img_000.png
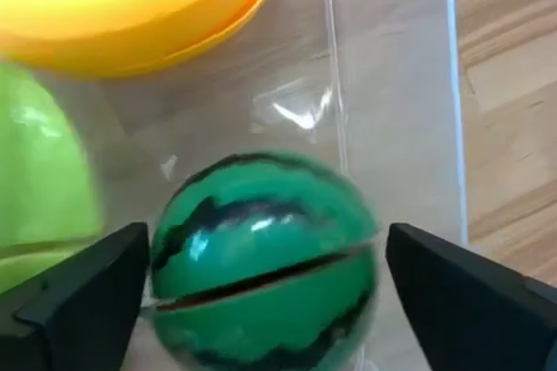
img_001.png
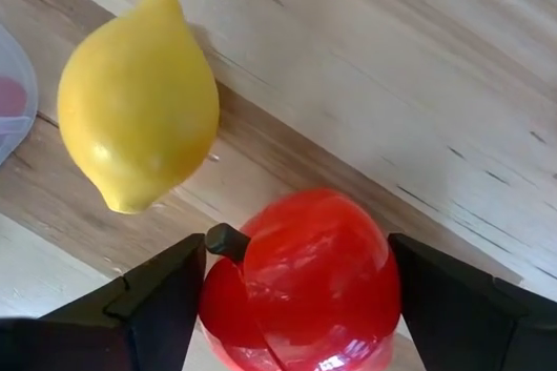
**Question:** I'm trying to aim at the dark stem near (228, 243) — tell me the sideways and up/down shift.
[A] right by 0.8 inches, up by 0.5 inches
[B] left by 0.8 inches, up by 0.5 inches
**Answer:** B

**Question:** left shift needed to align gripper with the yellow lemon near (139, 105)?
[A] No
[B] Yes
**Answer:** B

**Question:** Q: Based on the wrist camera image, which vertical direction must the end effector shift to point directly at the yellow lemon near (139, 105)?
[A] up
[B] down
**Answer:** A

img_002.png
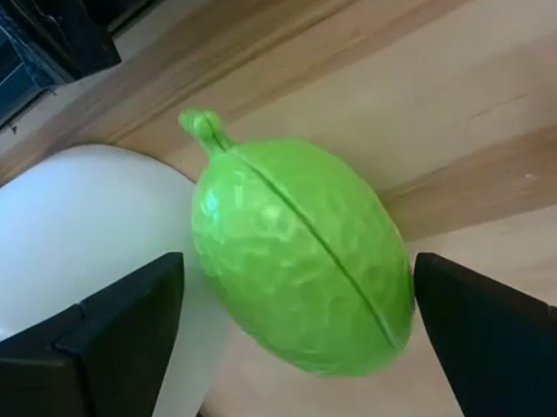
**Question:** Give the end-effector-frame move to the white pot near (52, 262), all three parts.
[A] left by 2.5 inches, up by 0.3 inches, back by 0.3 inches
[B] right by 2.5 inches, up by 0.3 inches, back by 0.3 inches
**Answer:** A

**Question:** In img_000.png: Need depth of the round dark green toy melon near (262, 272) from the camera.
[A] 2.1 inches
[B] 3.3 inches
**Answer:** B

